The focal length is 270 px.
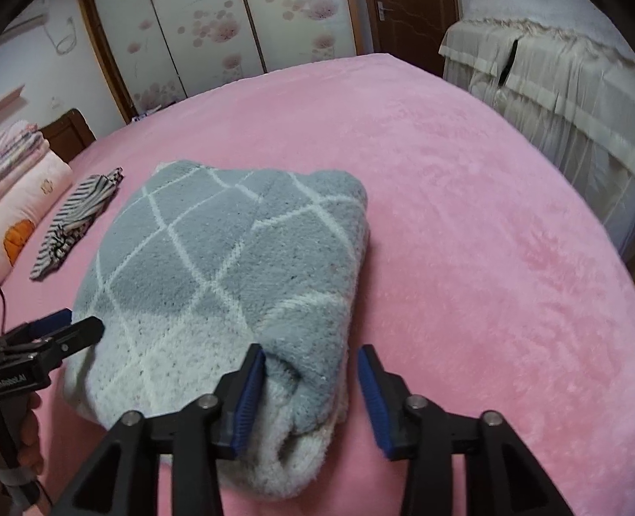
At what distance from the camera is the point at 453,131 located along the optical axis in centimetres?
31.0

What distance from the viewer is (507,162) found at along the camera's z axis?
0.253 meters

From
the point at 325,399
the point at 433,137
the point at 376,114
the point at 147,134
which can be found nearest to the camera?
the point at 325,399

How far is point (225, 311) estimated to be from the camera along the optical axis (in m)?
0.128

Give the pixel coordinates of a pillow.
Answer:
(20,208)

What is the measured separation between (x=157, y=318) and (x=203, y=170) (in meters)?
0.155

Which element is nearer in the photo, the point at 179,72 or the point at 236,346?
the point at 236,346

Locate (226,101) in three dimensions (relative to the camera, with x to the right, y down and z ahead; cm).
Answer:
(-30.7, -55.1, 76.3)

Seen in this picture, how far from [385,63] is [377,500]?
1131 millimetres

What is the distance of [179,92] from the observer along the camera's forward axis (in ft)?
5.455

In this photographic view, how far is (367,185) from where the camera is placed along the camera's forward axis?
25.1 cm

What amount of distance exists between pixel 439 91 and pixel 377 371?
0.586m

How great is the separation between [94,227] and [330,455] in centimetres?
52.4

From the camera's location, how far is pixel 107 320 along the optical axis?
137mm

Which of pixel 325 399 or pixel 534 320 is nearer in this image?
pixel 325 399

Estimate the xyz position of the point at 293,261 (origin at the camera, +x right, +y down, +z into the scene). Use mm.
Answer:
(-12, 2, 130)

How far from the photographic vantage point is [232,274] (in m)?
0.138

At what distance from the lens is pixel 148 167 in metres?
0.479
